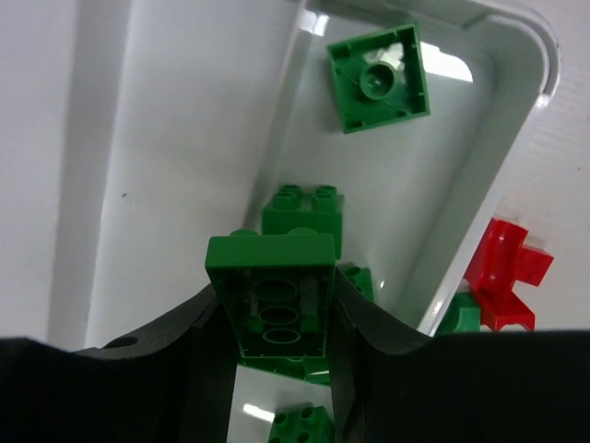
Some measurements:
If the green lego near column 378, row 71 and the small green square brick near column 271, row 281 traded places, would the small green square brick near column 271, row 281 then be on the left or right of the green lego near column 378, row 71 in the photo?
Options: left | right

right

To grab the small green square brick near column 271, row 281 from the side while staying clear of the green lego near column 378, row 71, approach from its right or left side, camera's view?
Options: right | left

left

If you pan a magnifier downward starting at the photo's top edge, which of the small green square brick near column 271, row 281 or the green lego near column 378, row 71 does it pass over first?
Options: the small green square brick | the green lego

the green lego

